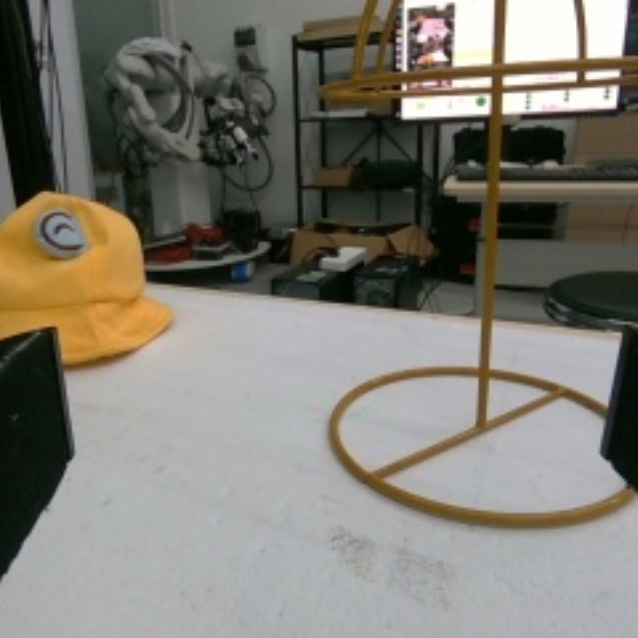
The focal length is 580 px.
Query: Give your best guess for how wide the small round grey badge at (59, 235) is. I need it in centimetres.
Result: Looks like 4 cm.
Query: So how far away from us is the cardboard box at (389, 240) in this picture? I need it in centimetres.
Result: Maybe 264 cm.
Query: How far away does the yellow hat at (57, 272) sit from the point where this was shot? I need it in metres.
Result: The depth is 0.44 m.
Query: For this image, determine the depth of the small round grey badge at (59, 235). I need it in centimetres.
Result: The small round grey badge at (59, 235) sits about 45 cm away.
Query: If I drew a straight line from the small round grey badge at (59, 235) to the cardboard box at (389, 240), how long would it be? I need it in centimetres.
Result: Estimated: 232 cm.
